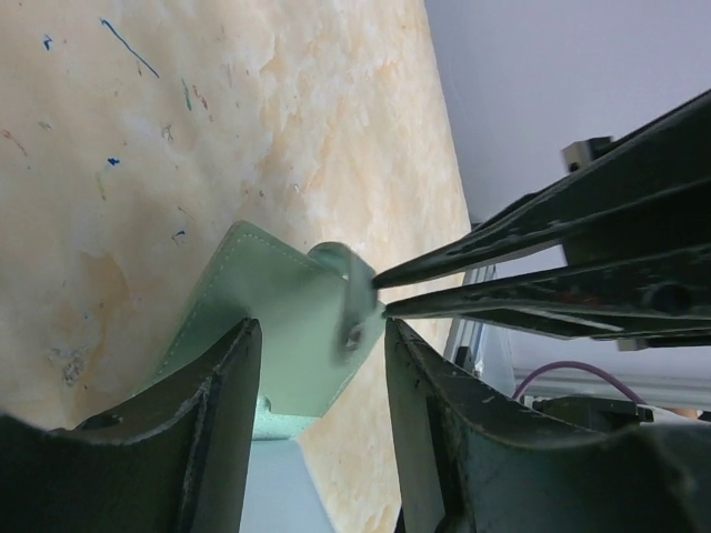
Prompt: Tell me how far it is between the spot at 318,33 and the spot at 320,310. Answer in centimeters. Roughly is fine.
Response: Close to 17 cm.

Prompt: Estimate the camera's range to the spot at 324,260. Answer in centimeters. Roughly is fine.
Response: About 16 cm.

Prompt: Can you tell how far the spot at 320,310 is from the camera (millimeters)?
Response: Depth: 168 mm.

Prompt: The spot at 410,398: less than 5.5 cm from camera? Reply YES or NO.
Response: NO

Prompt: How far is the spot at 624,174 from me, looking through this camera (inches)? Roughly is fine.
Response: Roughly 5 in.

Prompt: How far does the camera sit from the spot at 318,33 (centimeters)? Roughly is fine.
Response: About 27 cm.

